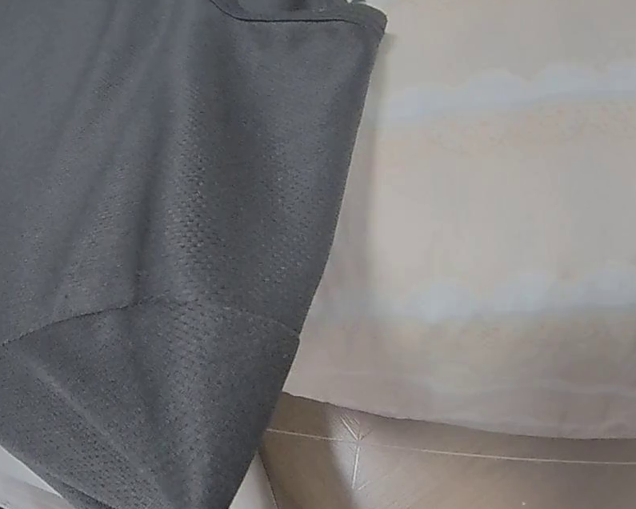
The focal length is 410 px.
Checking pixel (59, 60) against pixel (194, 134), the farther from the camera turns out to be pixel (59, 60).
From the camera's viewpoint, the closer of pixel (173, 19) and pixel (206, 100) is pixel (206, 100).
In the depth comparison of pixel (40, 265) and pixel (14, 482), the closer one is pixel (40, 265).
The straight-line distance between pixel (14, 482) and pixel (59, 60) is 37 cm.
